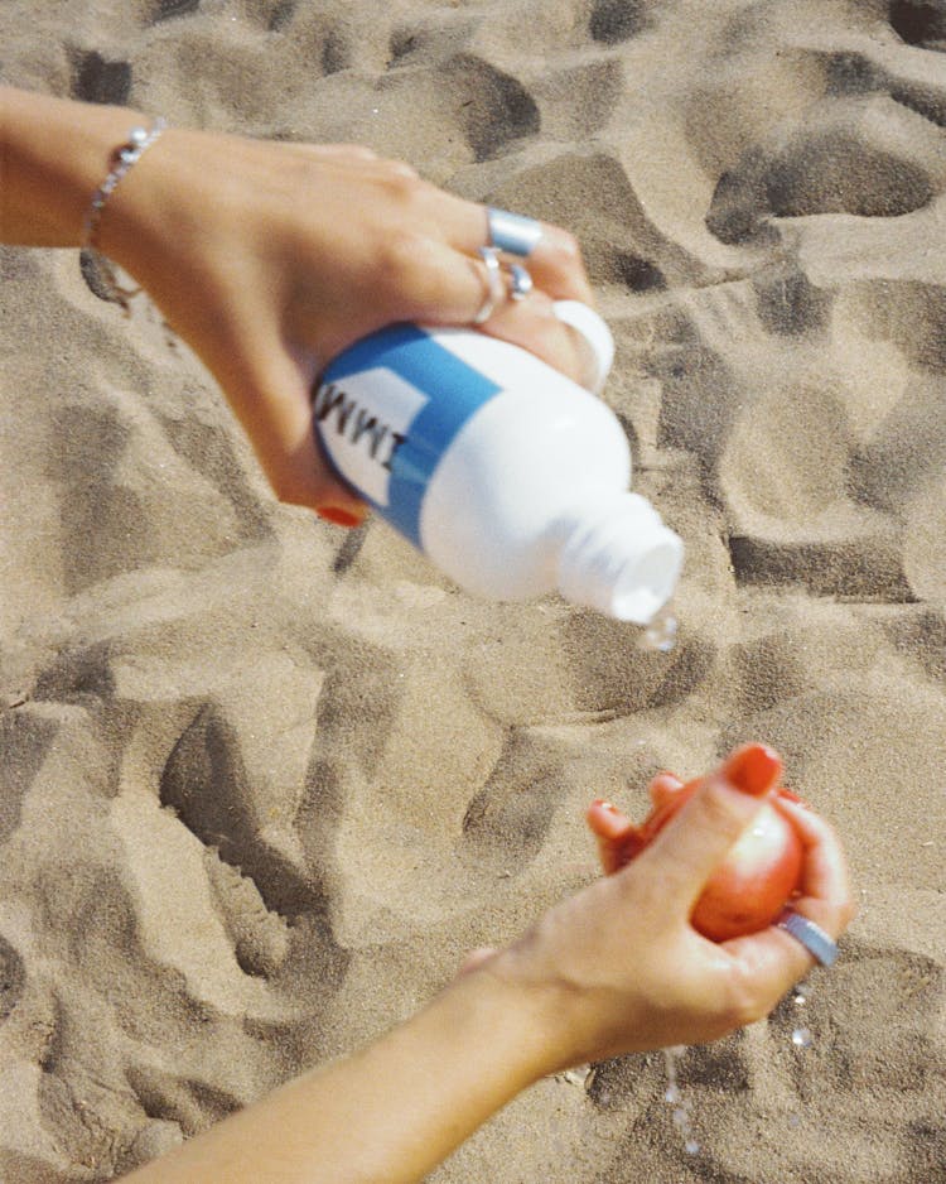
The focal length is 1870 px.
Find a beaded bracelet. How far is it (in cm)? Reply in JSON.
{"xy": [90, 227], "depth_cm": 61.3}
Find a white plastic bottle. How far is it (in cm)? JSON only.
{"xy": [497, 465], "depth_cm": 56.2}
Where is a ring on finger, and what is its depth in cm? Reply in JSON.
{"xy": [491, 284], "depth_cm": 59.6}
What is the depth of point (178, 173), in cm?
60.2
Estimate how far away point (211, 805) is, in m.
0.77
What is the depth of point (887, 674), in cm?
76.2
